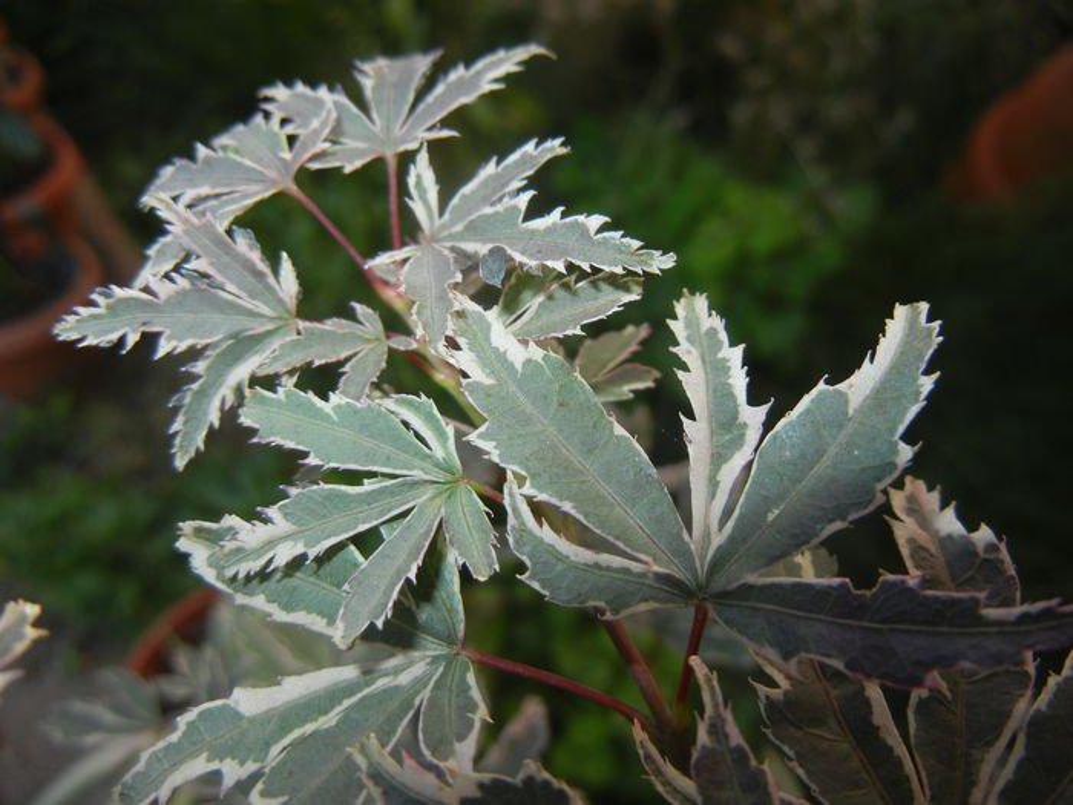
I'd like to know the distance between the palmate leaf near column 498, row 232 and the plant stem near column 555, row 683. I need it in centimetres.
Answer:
Close to 7.8 cm.
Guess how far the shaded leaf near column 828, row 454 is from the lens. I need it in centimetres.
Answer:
Depth: 17.7 cm.
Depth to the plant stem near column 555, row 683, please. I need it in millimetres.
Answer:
Roughly 190 mm from the viewpoint.
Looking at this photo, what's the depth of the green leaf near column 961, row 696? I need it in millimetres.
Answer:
Its depth is about 193 mm.
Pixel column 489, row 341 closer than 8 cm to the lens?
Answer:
no
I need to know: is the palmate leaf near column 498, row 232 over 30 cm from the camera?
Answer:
no
